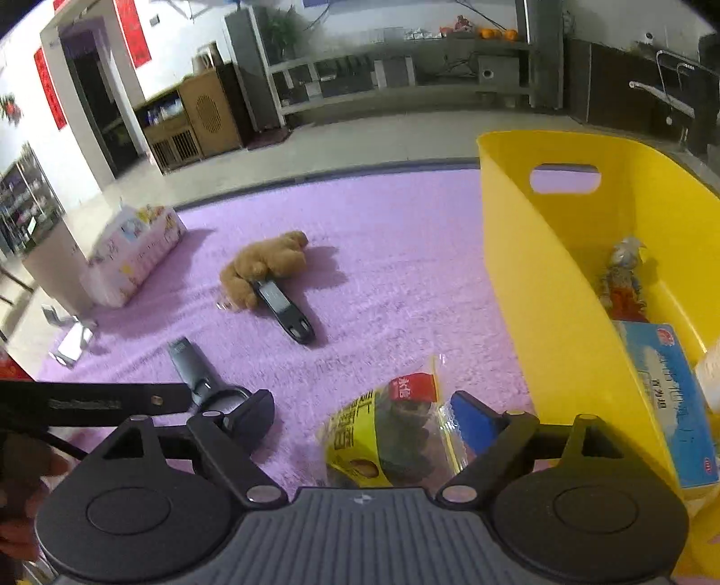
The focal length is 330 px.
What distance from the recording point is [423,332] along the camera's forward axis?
25.1 centimetres

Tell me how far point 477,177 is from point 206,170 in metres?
2.05

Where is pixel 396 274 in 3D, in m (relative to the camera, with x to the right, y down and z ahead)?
(0.029, -0.036, 0.300)

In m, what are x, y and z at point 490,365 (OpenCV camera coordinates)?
(0.088, 0.036, 0.222)

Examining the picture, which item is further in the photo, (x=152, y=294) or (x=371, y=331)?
(x=152, y=294)

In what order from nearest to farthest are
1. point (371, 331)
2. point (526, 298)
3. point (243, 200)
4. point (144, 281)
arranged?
1. point (526, 298)
2. point (371, 331)
3. point (144, 281)
4. point (243, 200)

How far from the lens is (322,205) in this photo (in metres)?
0.41

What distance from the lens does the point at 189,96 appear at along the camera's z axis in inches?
65.43

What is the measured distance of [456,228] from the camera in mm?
333

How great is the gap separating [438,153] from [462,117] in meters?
0.60

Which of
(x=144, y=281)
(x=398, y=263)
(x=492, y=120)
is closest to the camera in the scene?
(x=398, y=263)

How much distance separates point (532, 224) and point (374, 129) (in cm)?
189.3

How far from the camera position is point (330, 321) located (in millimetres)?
274

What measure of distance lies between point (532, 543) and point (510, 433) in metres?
0.04

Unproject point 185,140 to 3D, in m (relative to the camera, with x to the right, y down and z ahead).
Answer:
(-1.290, -1.253, 1.920)

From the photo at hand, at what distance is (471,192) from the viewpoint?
0.38 m

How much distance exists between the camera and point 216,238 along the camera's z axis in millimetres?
409

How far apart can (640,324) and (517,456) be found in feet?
0.57

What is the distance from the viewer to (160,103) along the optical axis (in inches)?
66.75

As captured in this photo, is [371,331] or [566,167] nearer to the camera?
[371,331]

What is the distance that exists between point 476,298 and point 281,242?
0.19 metres

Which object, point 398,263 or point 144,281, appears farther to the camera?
point 144,281

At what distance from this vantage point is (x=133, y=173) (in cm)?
260.2
